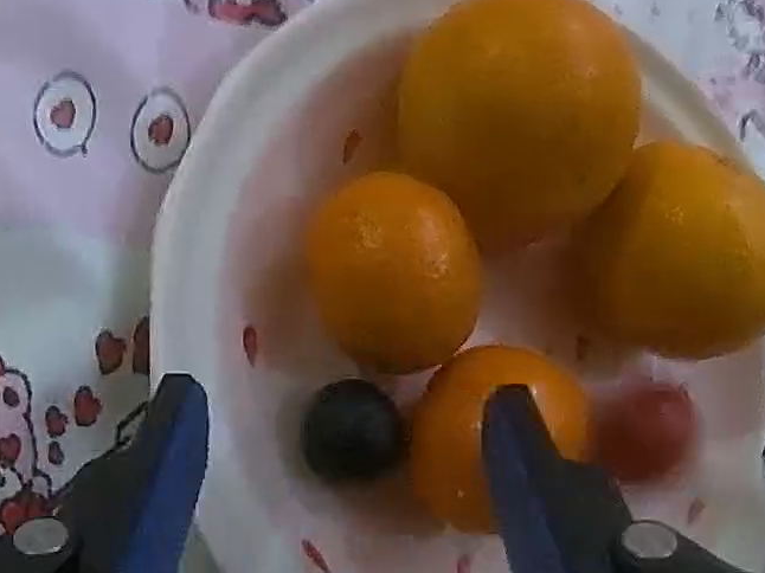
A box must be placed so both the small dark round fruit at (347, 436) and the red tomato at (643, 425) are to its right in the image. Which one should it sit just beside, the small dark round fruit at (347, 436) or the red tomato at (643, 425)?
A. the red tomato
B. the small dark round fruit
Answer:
B
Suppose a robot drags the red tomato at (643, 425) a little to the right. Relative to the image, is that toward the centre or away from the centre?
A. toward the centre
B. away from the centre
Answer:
B
